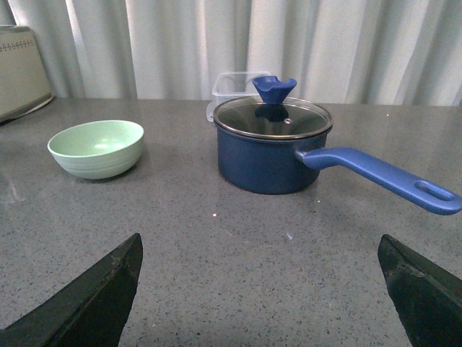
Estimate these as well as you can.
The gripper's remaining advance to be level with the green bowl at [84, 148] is 0.343m.
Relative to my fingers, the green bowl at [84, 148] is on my left.
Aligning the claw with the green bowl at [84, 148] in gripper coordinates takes 0.245m to the left and 0.120m down.
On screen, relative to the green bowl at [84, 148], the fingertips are lower.
